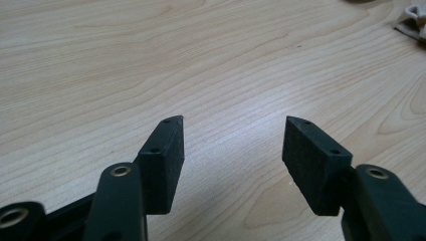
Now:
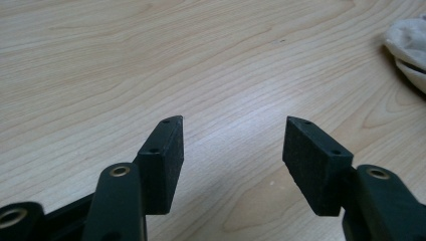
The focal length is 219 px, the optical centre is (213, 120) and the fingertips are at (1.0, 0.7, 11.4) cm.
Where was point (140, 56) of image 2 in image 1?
[161, 56]
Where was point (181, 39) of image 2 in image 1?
[200, 41]
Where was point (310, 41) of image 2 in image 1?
[326, 48]
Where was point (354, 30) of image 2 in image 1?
[368, 39]
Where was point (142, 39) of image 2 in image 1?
[163, 40]
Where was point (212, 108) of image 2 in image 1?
[232, 109]
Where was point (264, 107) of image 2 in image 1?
[282, 110]
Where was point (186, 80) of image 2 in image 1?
[206, 81]
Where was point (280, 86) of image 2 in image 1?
[298, 91]
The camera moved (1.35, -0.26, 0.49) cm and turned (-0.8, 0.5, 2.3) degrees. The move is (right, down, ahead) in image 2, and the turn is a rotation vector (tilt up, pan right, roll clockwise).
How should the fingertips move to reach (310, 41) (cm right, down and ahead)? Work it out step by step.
Match in image 1: (326, 48)
Lens distortion: small
Without the rotation = (326, 48) rotated by (0.8, -0.5, -2.3) degrees = (321, 40)
Disparity in x = 321 - 310 = 11 px
Pixels from centre = 321 - 213 = 108 px
Depth = (focal length * move right - pixels from centre * move ahead) / disparity = (219 * 1.35 - 108 * 0.49) / 11 = (295.65 - 52.92) / 11 = 242.73 / 11 = 22.1 cm
Right of the camera: about 10.0 cm
Down from the camera: about -8.1 cm
From the fingertips = (right, down, depth) - fingertips = (10.0, -8.1, 22.1) - (1.0, 0.7, 11.4) = (9.0, -8.8, 10.7) cm
Would the fingertips close on that exact spot? no
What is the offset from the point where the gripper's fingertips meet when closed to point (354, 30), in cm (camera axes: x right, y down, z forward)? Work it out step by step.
Match in image 1: (368, 39)
Lens distortion: small
Without the rotation = (368, 39) rotated by (0.8, -0.5, -2.3) degrees = (363, 30)
Disparity in x = 363 - 354 = 9 px, too small to triangulate
Estimated depth: about 23.6 cm
Right of the camera: about 15.4 cm
Down from the camera: about -9.8 cm
From the fingertips = (right, down, depth) - fingertips = (15.4, -9.8, 23.6) - (1.0, 0.7, 11.4) = (14.4, -10.5, 12.2) cm
Would the fingertips close on that exact spot? no
